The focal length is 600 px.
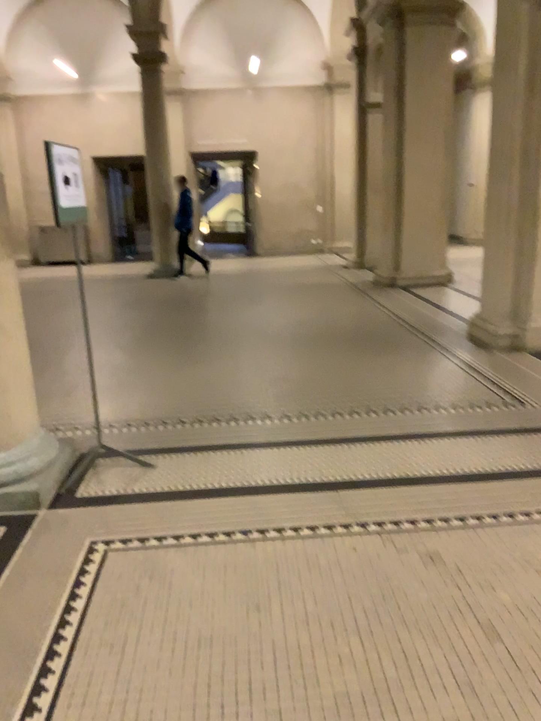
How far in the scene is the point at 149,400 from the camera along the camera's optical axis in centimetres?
477

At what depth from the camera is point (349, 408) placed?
4.53m

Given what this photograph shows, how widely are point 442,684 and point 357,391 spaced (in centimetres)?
303

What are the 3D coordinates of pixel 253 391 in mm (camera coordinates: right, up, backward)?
(-129, -319, -4938)

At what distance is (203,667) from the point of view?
2.04m

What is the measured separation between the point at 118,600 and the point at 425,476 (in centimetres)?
180

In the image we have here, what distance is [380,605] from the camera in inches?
91.4

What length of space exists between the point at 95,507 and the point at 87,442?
0.92 meters

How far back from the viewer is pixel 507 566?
2.55 m

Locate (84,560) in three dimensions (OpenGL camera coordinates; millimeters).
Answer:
(-825, -929, -2691)

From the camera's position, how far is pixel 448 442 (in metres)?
3.85

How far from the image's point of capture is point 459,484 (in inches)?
130

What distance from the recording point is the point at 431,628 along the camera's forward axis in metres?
2.19

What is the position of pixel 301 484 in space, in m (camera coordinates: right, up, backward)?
(0.18, -0.73, -3.36)

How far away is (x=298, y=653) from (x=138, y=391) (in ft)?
10.4

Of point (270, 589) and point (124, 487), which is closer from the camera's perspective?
point (270, 589)

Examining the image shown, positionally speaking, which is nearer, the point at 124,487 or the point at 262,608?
the point at 262,608

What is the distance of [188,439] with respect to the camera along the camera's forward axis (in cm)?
405

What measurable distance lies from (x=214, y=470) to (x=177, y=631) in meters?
1.39

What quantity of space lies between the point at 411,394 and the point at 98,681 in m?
3.33
